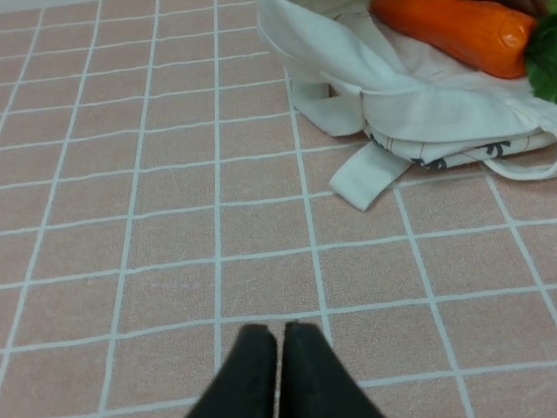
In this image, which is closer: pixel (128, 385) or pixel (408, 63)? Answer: Pixel (128, 385).
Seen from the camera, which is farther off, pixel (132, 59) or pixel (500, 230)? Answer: Pixel (132, 59).
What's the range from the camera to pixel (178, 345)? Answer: 28.3 cm.
